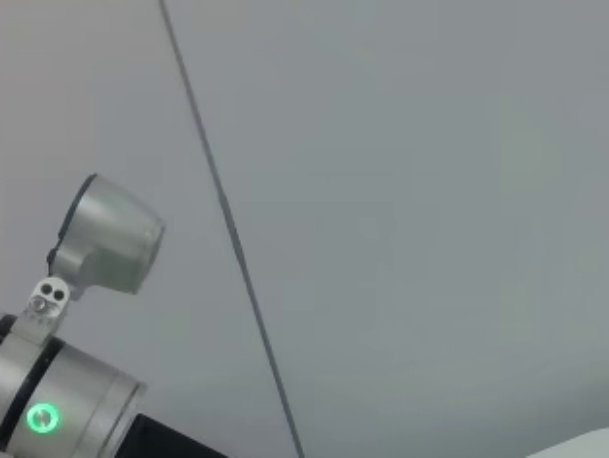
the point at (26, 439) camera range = 513 mm
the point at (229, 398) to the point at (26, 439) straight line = 311 mm
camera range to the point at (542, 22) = 822 mm
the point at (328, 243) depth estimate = 813 mm
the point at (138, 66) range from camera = 771 mm
